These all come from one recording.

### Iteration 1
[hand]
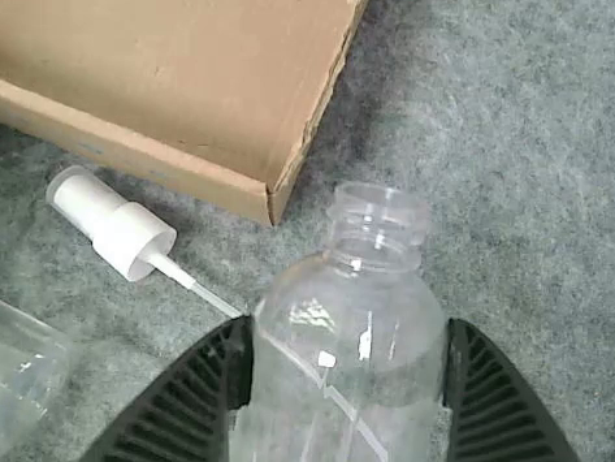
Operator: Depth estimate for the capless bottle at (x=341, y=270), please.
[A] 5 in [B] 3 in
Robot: [A] 5 in

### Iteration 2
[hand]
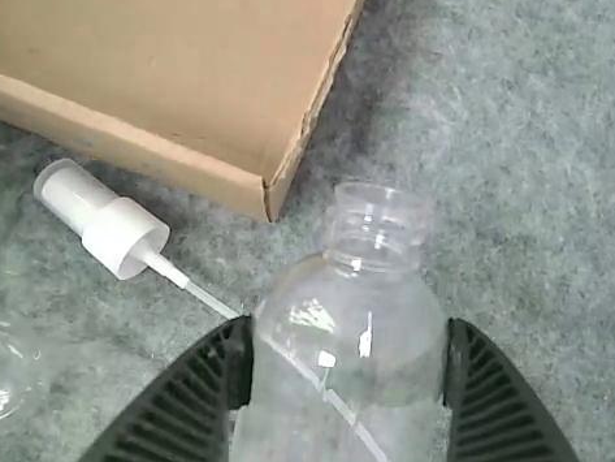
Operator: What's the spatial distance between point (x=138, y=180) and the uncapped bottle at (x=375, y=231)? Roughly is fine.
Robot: 4 in

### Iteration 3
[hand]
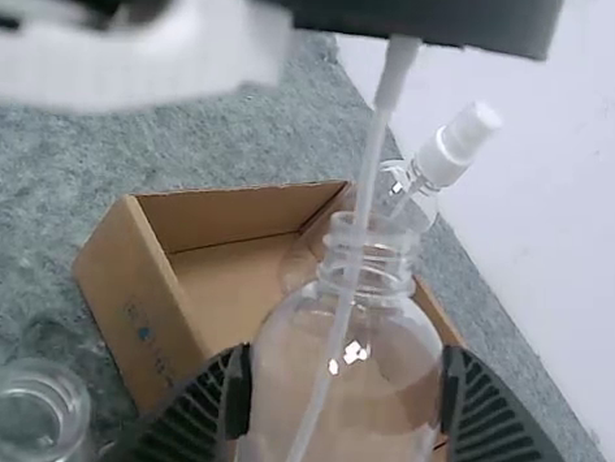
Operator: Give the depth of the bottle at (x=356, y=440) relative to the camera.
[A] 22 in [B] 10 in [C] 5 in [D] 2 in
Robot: [C] 5 in
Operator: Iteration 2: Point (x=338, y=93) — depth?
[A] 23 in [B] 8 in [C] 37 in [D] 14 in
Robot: [B] 8 in
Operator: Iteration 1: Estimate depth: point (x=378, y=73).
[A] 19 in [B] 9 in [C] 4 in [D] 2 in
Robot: [B] 9 in
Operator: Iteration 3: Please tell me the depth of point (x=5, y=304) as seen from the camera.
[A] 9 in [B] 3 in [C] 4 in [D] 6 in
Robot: [A] 9 in
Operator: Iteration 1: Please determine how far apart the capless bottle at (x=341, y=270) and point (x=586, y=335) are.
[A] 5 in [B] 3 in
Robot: [A] 5 in
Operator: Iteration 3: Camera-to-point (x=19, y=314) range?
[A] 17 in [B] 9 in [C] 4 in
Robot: [B] 9 in
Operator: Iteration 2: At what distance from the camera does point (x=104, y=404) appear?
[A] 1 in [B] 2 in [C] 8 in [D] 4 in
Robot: [C] 8 in
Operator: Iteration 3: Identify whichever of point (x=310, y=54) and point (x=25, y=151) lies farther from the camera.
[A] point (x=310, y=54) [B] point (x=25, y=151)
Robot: [A] point (x=310, y=54)
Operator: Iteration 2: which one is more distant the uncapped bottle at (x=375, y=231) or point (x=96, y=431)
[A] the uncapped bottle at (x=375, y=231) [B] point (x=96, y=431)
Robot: [B] point (x=96, y=431)
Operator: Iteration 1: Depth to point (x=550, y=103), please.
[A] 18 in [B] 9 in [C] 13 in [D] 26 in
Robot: [B] 9 in
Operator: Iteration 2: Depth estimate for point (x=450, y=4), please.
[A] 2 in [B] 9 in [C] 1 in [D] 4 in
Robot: [B] 9 in
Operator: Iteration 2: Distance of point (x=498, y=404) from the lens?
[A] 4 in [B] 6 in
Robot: [A] 4 in
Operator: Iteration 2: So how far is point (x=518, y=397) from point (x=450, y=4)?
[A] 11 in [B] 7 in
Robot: [B] 7 in
